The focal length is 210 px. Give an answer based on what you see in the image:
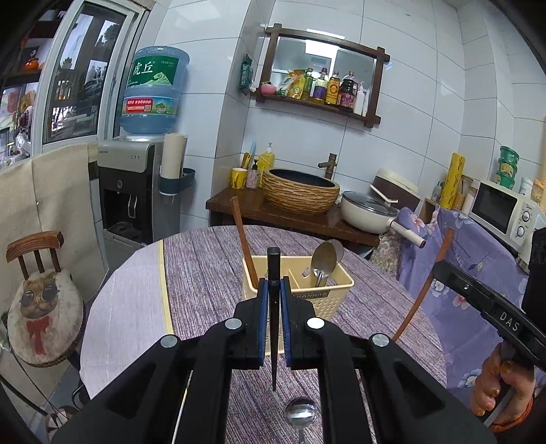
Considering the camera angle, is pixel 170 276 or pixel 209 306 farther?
pixel 170 276

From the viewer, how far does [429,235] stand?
0.805 meters

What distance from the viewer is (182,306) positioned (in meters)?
0.348

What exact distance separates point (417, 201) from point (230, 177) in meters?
1.080

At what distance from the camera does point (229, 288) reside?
424mm

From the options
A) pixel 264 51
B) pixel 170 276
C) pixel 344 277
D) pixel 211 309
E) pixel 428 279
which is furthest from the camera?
pixel 264 51

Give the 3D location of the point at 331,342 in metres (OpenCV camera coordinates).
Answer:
(0.021, 0.041, 0.066)

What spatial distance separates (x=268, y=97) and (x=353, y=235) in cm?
87.9

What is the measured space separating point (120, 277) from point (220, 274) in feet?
0.774

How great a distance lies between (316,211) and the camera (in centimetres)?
92.1

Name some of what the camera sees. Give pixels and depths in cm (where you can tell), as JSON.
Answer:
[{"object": "round table", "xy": [205, 273], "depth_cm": 44.7}, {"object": "wooden counter", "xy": [243, 205]}, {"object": "loose metal spoon", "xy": [300, 415]}, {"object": "microwave", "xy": [505, 208]}, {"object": "water dispenser", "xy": [133, 191]}, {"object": "woven basin", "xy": [300, 190], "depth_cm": 84.5}]

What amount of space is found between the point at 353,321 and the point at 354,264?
25.3cm

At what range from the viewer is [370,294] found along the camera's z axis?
48.5 centimetres

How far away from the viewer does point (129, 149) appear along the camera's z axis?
0.590 meters

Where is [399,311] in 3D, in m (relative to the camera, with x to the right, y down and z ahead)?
(0.321, 0.208, 0.435)

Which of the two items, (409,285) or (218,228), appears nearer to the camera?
(218,228)

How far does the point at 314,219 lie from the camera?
0.899 metres

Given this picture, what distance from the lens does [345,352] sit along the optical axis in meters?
0.061
